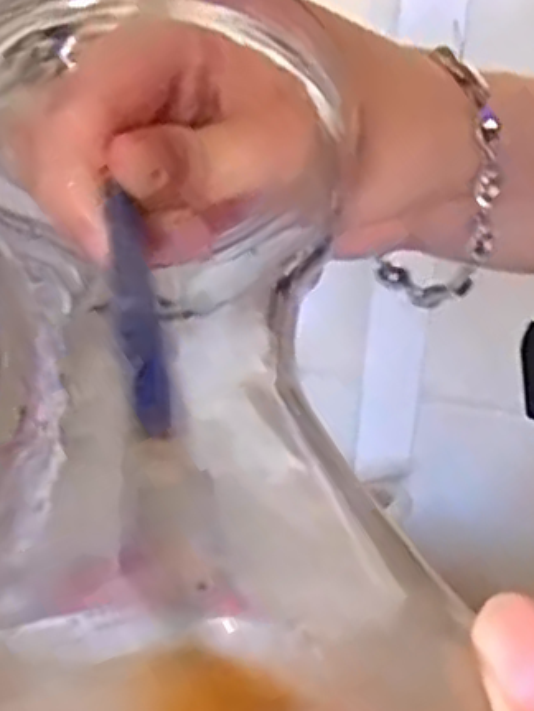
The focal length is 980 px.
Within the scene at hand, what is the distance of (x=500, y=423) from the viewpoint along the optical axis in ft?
3.219

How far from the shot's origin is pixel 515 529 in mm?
1021

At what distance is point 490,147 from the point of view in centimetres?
23.2

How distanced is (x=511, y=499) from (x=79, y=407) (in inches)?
36.40

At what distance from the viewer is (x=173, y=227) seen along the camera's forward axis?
19.0 centimetres

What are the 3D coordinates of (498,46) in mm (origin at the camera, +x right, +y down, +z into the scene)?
(200, -261, 897)

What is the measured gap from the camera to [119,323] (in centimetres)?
14.2

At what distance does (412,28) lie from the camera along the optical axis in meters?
0.909

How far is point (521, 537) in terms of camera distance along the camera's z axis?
1.022 metres

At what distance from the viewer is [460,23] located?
900 mm

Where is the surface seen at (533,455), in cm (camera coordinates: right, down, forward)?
(27.4, 10.4, 100.3)

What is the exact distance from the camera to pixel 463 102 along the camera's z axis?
0.763 ft

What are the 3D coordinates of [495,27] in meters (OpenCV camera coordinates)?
(0.196, -0.276, 0.891)
